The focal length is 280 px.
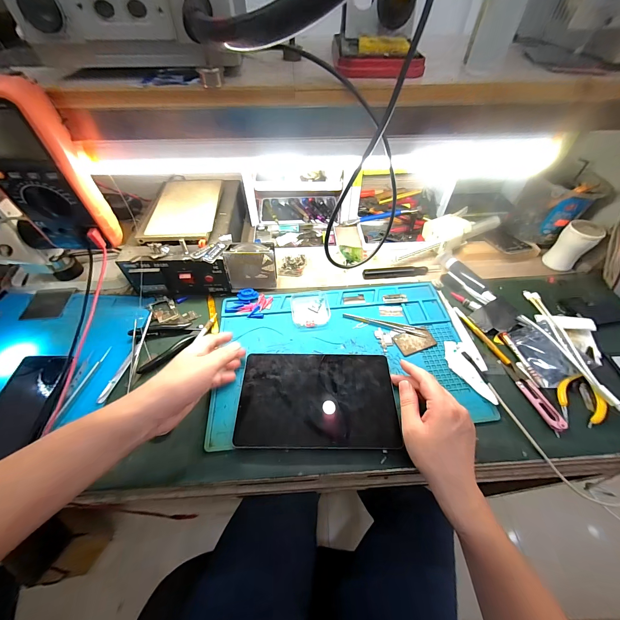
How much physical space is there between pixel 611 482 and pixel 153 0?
753 millimetres

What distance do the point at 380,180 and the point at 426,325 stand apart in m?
0.409

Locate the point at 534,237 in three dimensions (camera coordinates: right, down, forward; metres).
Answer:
(0.455, -0.148, 0.561)

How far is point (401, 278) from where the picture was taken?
52.4cm

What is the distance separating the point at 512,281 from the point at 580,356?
0.174 metres

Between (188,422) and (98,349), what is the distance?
19.7cm

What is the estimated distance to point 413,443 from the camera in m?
0.303

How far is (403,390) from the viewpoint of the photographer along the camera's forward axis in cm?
34.8

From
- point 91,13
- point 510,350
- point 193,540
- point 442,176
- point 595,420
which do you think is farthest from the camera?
point 193,540

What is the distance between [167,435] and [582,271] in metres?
0.758

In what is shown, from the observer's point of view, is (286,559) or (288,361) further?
(286,559)

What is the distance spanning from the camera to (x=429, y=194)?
627mm

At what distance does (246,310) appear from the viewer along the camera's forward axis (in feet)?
1.534

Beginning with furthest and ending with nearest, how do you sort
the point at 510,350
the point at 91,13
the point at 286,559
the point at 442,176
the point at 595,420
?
the point at 442,176
the point at 286,559
the point at 510,350
the point at 595,420
the point at 91,13

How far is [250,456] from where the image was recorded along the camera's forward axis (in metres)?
0.331

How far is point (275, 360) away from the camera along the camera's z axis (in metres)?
0.405

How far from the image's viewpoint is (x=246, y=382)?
0.380 m

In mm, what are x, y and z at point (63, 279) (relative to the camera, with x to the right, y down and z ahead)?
(-434, -53, 485)

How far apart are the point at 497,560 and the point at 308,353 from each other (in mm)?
294

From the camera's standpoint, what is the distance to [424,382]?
32.9 centimetres

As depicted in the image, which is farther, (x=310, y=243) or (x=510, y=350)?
(x=310, y=243)

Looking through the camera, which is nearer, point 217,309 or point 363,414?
point 363,414

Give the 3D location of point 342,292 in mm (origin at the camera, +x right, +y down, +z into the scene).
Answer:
(58, -31, 495)
